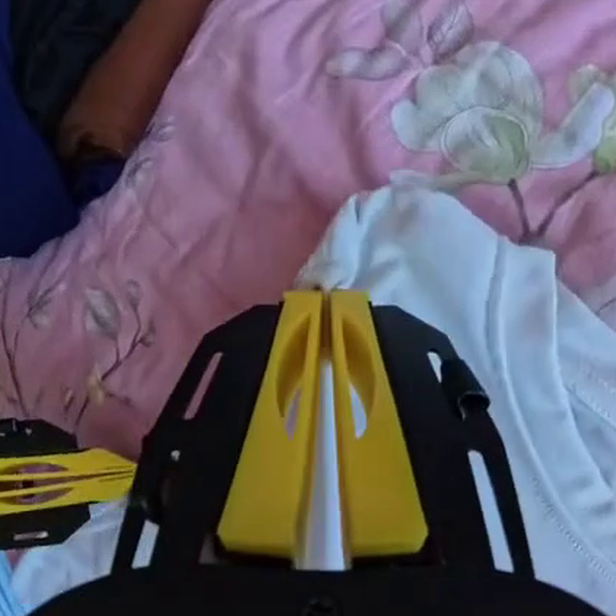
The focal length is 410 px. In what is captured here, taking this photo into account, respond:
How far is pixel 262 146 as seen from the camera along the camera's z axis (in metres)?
0.22

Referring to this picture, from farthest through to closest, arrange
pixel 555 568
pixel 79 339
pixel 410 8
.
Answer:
pixel 79 339 > pixel 410 8 > pixel 555 568

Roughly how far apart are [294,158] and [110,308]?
0.515ft

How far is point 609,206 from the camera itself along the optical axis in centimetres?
13.3

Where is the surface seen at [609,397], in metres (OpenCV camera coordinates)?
(0.107, 0.033, 0.121)

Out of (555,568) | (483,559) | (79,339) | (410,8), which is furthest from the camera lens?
(79,339)

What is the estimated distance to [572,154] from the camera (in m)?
0.14

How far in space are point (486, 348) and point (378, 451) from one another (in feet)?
0.27

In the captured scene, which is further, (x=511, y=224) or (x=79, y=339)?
(x=79, y=339)

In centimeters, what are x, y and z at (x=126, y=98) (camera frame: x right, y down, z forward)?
(-13.0, -14.7, 25.4)

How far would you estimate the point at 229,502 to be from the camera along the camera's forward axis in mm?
65

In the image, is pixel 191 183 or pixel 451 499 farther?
pixel 191 183

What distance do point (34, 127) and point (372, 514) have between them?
31.0 centimetres

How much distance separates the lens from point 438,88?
0.578ft

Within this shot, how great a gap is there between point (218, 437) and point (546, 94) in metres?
0.19

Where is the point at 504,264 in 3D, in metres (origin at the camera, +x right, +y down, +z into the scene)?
(0.070, -0.015, 0.135)

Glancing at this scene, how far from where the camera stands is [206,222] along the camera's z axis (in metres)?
0.23

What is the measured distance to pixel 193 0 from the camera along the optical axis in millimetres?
266

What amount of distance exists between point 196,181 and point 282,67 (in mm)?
87

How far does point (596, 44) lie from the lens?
143 millimetres

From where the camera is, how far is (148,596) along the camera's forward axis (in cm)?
4.7

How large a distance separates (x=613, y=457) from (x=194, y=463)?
0.477 feet

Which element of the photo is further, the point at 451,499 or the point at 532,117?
the point at 532,117
